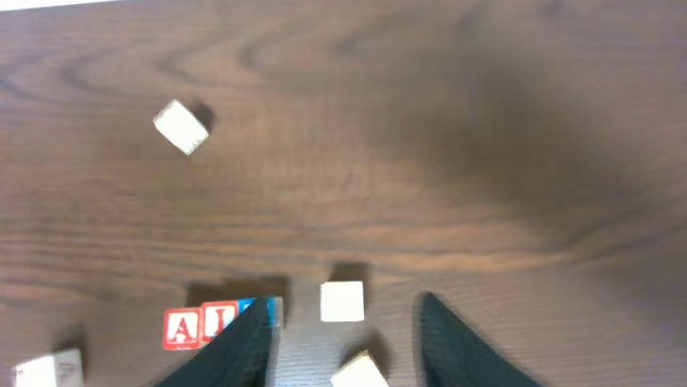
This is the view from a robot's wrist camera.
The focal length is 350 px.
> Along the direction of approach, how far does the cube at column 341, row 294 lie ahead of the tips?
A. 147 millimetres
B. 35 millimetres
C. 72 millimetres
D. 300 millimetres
A. 147 millimetres
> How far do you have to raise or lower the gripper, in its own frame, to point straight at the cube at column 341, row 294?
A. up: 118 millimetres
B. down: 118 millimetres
B. down: 118 millimetres
